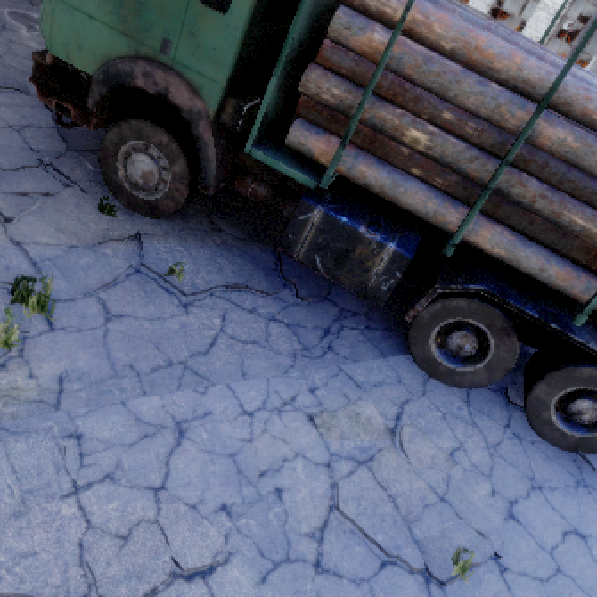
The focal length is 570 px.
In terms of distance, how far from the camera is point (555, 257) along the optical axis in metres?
5.70

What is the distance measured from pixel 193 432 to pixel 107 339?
1258 mm

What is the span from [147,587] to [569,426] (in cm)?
512

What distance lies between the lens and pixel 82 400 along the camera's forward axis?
4926mm

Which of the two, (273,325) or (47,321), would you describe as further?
(273,325)

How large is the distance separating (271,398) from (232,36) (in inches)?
146

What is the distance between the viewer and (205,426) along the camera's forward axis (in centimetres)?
521

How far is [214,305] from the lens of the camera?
649 cm

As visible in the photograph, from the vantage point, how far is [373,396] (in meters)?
6.37

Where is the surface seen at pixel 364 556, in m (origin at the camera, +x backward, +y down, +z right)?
(-4.85, 2.10, 0.55)

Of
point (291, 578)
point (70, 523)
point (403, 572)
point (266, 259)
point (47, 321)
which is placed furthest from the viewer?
point (266, 259)

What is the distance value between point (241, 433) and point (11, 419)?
6.19 ft

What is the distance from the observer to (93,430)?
4.76 meters

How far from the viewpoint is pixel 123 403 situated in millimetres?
5057

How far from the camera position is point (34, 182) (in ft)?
22.5

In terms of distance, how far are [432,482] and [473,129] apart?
3482mm

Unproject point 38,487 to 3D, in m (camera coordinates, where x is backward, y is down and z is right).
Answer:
(-4.23, 1.33, -1.86)

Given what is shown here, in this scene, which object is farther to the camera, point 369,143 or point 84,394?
point 369,143

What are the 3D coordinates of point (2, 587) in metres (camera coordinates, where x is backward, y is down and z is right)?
(-3.65, 1.74, -1.80)

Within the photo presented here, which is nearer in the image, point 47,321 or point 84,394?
point 84,394

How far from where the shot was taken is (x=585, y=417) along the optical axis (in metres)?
6.63

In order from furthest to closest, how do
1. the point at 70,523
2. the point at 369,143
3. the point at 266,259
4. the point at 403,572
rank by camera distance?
the point at 266,259 > the point at 369,143 > the point at 403,572 > the point at 70,523

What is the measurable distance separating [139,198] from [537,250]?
15.4ft
